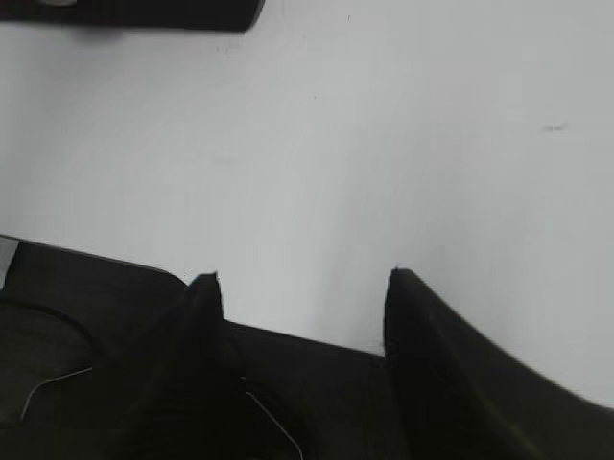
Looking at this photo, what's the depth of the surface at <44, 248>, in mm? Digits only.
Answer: 353
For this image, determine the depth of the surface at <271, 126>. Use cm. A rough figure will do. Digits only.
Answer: 36
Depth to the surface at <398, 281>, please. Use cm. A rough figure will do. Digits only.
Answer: 11
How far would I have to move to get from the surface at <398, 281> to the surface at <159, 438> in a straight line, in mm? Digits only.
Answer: 62
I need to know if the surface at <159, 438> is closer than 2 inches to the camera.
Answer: Nope.
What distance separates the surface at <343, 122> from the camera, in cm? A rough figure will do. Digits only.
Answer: 35
